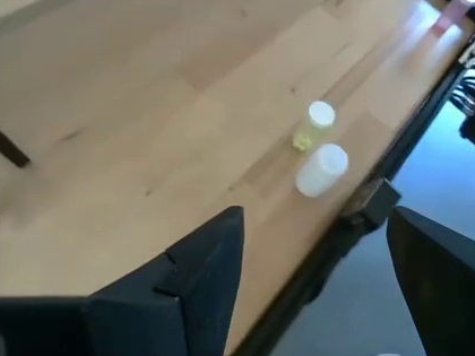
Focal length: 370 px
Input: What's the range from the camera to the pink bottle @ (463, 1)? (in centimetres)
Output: 50 centimetres
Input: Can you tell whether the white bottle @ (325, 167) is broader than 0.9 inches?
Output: yes
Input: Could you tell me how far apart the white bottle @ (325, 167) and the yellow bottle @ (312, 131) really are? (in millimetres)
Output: 54 millimetres
